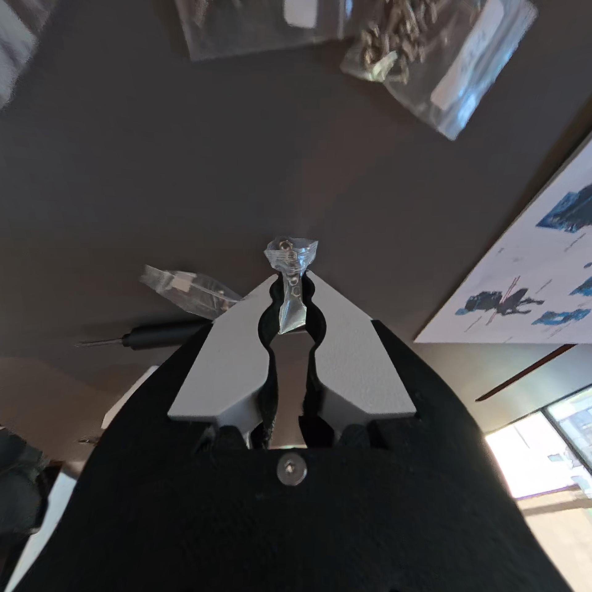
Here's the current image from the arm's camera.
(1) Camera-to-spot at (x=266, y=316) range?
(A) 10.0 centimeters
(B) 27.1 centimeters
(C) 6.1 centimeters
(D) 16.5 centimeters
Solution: A
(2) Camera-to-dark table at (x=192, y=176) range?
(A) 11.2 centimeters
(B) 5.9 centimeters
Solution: A
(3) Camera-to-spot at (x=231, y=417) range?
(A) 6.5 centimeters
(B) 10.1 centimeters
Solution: A
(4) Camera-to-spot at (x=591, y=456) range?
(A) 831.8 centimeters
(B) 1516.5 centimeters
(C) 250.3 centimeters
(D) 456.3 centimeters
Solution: C
